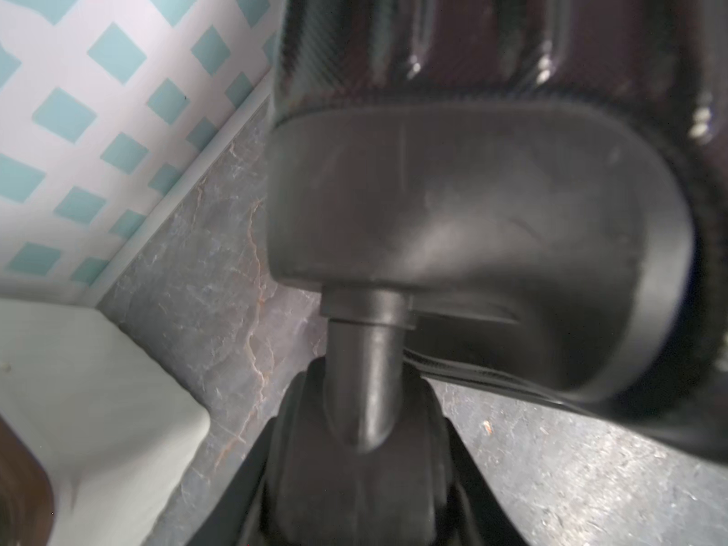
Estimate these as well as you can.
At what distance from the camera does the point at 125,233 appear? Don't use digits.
Thirty-two centimetres
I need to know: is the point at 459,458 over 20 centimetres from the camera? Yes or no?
No
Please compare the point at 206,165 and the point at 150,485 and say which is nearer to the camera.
The point at 150,485
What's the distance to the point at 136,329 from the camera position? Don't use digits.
Twenty-eight centimetres
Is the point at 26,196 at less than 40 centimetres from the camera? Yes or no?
Yes
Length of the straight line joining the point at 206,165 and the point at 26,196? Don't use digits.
Fourteen centimetres
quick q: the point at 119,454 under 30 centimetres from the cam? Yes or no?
Yes
